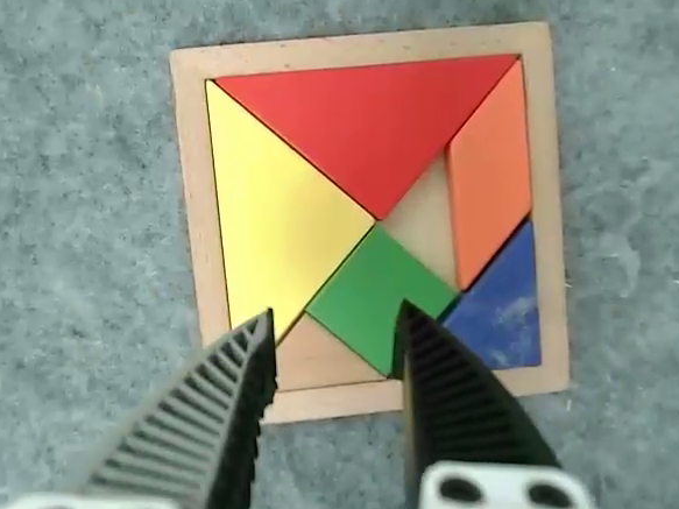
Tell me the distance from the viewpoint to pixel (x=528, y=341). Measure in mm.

177 mm

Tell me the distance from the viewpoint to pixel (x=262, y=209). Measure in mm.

166 mm

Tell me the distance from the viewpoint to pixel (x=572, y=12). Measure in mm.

180 mm

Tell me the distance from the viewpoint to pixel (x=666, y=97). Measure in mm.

184 mm

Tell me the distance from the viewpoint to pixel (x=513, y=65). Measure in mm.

171 mm

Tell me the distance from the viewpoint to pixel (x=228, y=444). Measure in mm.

85 mm

